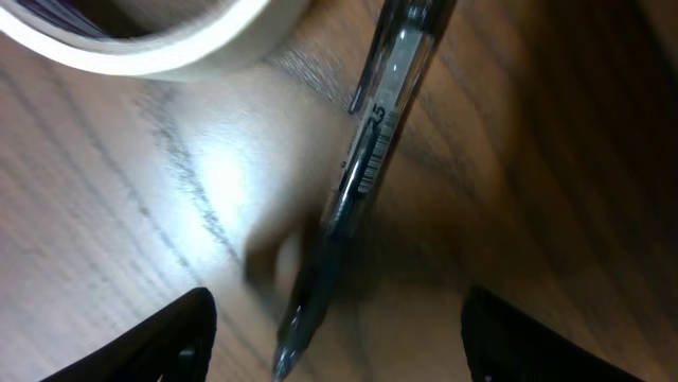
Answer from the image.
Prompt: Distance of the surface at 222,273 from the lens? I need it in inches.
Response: roughly 4.4 inches

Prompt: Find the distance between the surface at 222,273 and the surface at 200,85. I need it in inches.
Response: roughly 2.3 inches

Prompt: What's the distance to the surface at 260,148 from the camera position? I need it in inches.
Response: roughly 4.0 inches

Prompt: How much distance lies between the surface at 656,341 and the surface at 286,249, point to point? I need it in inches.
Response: roughly 4.6 inches

